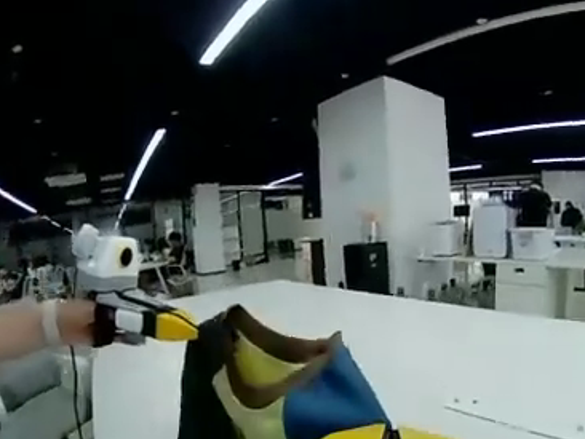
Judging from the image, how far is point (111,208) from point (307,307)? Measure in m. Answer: 6.1
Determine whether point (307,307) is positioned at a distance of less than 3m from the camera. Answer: yes
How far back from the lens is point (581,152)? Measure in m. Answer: 4.3
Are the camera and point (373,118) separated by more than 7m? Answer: no
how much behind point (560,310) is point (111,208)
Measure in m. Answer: 4.1
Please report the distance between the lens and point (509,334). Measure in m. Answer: 0.7
